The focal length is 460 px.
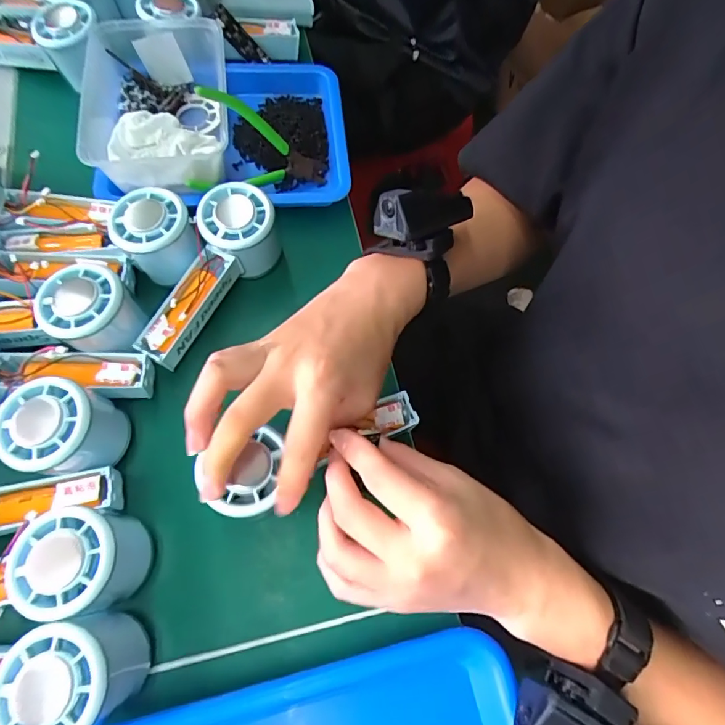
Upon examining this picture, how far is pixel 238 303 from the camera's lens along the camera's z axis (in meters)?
0.397

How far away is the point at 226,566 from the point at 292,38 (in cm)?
51.6

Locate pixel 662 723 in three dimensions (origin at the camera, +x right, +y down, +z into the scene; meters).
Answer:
(0.172, 0.207, 0.266)

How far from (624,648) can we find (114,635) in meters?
0.294

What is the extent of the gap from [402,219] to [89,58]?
345mm

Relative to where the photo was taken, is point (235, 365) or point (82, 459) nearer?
point (235, 365)

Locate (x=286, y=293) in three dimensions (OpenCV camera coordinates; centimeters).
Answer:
(-6.9, -6.4, 42.5)

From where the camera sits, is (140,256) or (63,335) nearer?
(63,335)

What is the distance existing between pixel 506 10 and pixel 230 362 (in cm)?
68.4

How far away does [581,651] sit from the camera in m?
0.264

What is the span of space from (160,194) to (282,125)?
0.541ft

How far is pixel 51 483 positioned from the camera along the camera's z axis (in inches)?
11.66

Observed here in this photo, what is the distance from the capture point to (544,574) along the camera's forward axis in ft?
0.845

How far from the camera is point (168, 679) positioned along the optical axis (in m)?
0.287

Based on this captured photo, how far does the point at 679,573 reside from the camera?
22.5 centimetres

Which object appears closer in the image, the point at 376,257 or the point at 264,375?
the point at 264,375

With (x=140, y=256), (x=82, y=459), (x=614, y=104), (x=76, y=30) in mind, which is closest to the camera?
(x=614, y=104)

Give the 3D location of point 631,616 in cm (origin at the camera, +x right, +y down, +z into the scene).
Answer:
(15.6, 14.7, 26.8)

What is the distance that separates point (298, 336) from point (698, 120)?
22.0 centimetres

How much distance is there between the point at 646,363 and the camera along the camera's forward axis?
0.756ft

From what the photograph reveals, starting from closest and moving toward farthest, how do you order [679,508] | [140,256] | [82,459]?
[679,508] < [82,459] < [140,256]

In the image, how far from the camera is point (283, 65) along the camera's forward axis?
18.79 inches

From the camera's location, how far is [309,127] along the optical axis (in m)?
0.457
